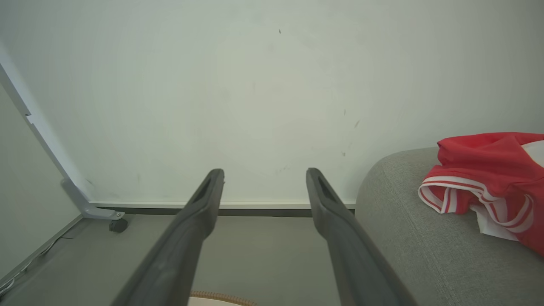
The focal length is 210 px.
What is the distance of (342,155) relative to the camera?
60.8cm

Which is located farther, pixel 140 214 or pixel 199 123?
pixel 140 214

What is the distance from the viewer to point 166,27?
50.1cm

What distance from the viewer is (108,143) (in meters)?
0.727

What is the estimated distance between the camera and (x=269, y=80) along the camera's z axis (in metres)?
0.531

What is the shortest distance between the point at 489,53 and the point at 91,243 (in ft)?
4.525

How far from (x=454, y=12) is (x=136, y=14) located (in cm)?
72.8

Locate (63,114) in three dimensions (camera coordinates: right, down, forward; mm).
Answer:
(-743, -197, 690)

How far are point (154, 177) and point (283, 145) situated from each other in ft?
1.705

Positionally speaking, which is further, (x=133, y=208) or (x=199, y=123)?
(x=133, y=208)

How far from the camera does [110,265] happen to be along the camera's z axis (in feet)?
2.288

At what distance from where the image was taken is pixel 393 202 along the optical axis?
35.1 cm

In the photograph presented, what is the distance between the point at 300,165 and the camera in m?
0.648

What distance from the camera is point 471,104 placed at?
1.567ft

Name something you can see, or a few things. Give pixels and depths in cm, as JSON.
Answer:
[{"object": "seat", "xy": [408, 238], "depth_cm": 29.4}]

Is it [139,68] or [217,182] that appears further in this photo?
[139,68]

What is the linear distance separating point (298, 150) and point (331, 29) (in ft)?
1.020

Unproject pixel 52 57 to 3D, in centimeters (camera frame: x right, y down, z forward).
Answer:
(-67.5, -34.9, 58.3)
